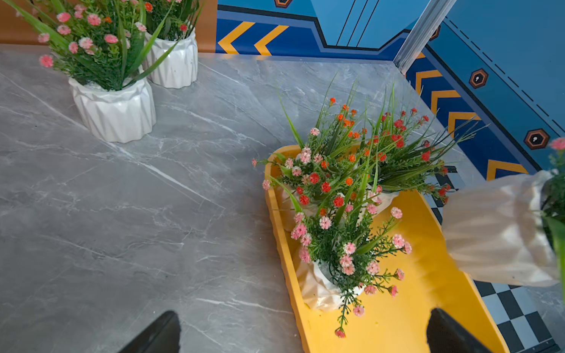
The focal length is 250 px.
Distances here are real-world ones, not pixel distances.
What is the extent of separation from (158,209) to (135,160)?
0.271ft

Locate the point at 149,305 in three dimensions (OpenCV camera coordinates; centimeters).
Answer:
(-14.4, 13.4, 29.4)

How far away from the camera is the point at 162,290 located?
0.30 metres

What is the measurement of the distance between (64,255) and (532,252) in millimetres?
443

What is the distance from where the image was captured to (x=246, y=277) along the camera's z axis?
33.2cm

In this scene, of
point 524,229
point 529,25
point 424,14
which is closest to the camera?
point 524,229

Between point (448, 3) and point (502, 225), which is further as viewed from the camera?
point (448, 3)

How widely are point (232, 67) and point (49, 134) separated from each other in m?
0.32

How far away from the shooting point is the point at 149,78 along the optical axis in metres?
0.47

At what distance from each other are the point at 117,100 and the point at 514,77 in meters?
0.80

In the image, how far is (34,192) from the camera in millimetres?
328

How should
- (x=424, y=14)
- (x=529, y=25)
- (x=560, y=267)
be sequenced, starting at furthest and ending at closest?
(x=424, y=14), (x=529, y=25), (x=560, y=267)

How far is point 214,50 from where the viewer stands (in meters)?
0.59

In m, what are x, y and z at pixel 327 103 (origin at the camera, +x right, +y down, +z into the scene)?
(0.104, -0.156, 0.574)

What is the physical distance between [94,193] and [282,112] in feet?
1.07

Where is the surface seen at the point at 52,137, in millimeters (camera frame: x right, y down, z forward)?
(-305, -48, 370)

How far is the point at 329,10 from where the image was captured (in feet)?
1.99

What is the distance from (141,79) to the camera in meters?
0.35

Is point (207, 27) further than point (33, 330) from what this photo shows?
Yes

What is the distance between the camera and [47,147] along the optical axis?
36.1 centimetres

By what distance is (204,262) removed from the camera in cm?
33.0

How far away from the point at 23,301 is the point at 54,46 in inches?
9.40

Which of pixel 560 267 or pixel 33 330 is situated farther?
pixel 33 330
